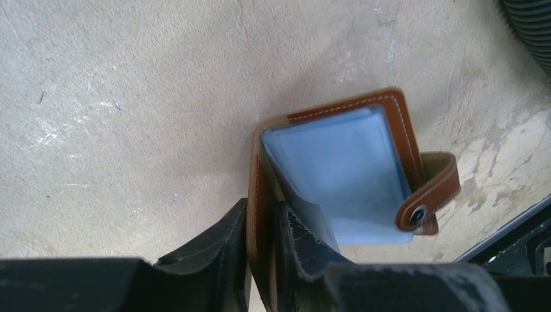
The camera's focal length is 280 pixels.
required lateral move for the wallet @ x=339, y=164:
Right.
